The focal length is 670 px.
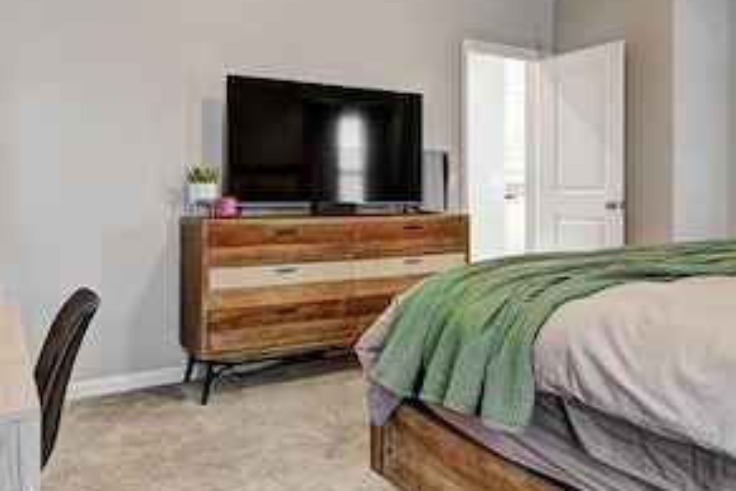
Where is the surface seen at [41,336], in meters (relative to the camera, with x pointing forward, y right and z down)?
(3.44, -1.56, 0.43)

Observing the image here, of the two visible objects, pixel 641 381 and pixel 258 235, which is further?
pixel 258 235

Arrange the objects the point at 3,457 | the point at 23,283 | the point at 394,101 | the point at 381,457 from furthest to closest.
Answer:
the point at 394,101 → the point at 23,283 → the point at 381,457 → the point at 3,457

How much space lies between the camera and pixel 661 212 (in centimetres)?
420

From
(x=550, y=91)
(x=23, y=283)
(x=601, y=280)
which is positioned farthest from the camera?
(x=550, y=91)

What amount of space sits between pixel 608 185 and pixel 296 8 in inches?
92.6

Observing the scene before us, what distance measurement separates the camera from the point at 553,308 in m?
1.47

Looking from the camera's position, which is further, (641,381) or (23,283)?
(23,283)

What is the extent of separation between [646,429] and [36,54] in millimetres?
3243

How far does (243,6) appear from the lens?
3791 mm

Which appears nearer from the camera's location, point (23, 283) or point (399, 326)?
point (399, 326)

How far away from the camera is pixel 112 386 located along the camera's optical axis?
361 centimetres

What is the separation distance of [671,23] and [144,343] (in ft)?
12.1

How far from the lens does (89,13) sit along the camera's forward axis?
3.42 metres

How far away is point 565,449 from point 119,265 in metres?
2.78

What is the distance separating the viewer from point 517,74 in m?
6.49

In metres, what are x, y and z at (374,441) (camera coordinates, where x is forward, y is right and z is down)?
(2.06, 0.03, 0.58)

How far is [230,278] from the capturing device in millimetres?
3373

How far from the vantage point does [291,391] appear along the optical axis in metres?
3.53

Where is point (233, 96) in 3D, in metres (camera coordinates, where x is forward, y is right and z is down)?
(3.67, -0.72, -0.82)

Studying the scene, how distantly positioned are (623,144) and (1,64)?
11.9ft

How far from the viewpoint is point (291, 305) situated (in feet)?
11.5

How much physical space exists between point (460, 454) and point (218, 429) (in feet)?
5.37
